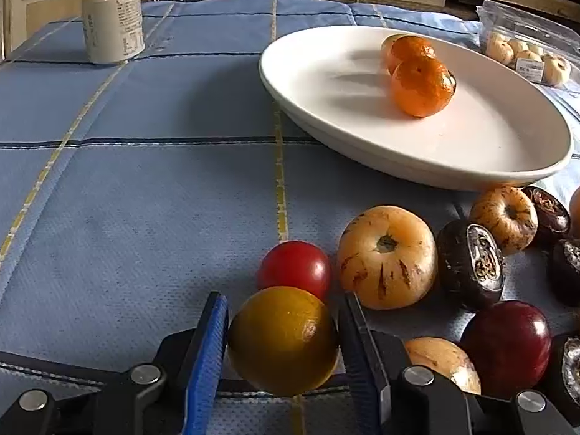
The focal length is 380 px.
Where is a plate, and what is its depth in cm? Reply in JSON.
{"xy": [501, 131], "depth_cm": 28.3}
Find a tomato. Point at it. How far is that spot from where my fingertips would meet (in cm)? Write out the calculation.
Where the fingertips would meet: at (283, 305), depth ≈ 13.1 cm
Tomato: at (293, 263), depth ≈ 15.1 cm
Forward = object depth − fingertip depth = 15.1 − 13.1 = 2.0 cm
Right of the fingertips ≈ 0.4 cm
Down from the fingertips ≈ -1.2 cm
Total distance = √(forward² + right² + down²) = √(2.0² + 0.4² + (-1.2)²) = 2.4 cm
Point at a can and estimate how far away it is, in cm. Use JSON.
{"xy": [110, 2], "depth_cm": 30.6}
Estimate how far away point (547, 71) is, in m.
0.402
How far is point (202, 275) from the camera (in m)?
0.174
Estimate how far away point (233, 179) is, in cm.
22.5
